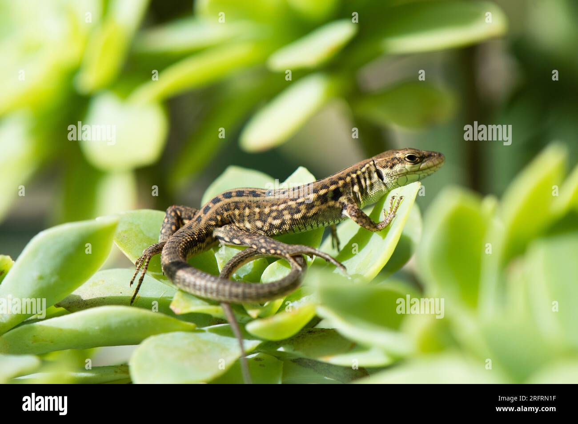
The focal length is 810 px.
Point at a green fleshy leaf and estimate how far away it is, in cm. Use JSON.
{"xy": [520, 220], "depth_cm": 17.6}
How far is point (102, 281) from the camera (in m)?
0.248
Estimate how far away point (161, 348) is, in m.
0.206
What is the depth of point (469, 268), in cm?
18.2
